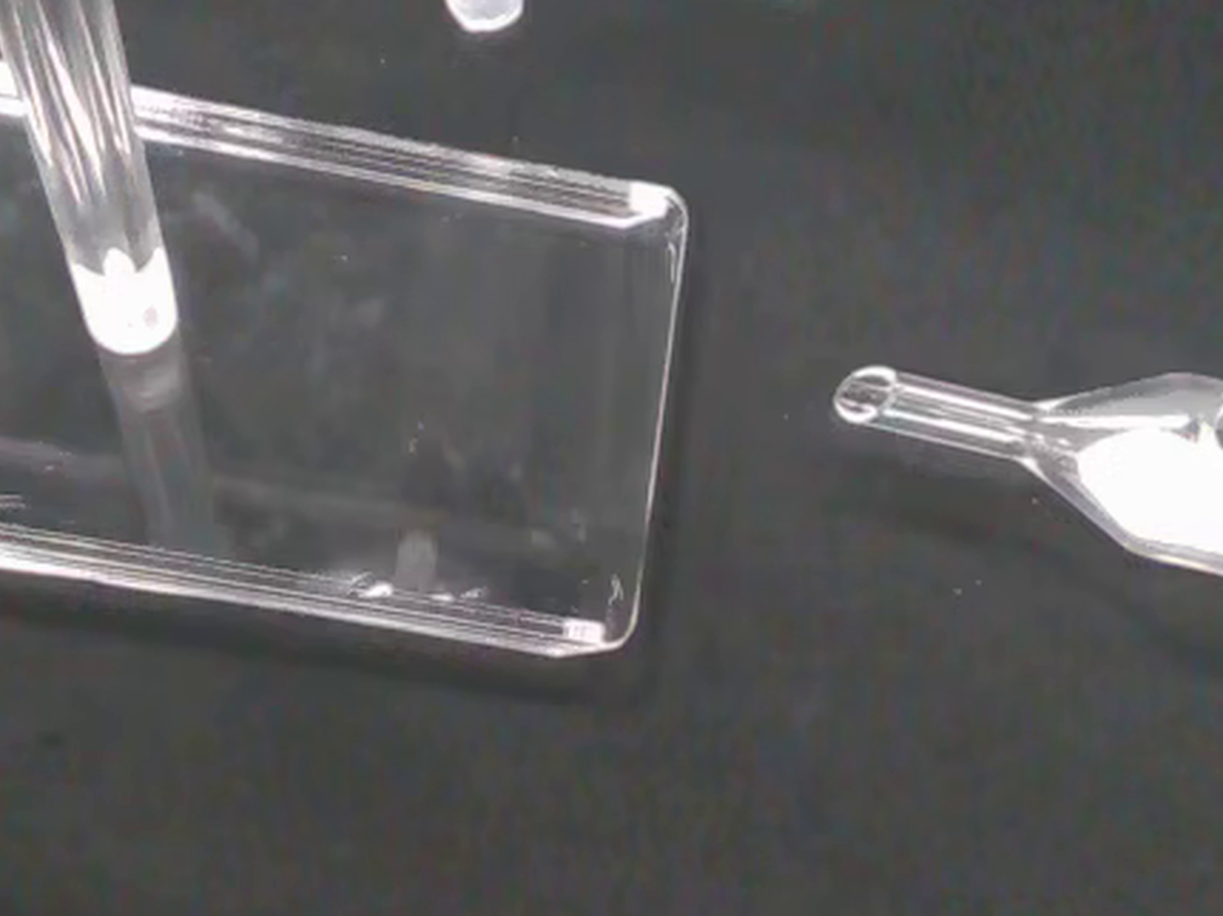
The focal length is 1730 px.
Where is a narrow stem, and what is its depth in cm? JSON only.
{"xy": [877, 399], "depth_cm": 33.0}
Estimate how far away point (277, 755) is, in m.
0.299
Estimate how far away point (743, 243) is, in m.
0.348
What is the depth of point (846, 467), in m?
0.333
